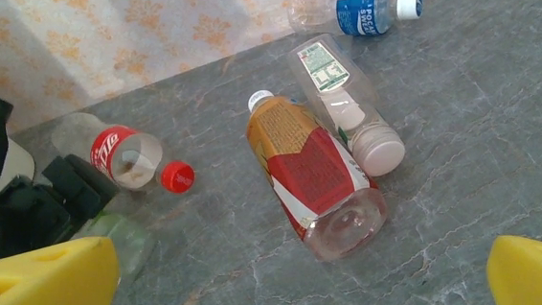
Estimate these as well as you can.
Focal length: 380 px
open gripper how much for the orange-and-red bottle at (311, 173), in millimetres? 61mm or so.
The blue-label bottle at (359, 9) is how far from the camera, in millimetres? It's roughly 420mm from the lens.
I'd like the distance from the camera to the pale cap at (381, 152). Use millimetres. Looks like 295mm.
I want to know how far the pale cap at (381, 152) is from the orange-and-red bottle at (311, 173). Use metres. Around 0.061m, point to point.
